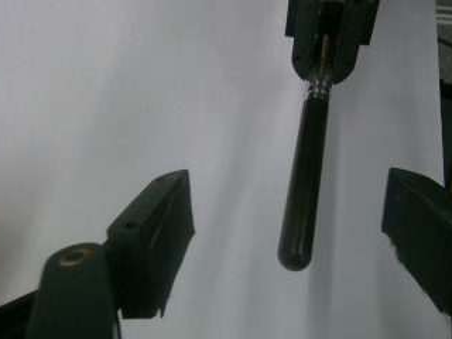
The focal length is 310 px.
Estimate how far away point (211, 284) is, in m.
0.169
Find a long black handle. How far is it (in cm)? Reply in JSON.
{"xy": [297, 238], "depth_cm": 10.3}
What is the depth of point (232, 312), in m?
0.164
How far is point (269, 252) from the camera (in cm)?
17.6
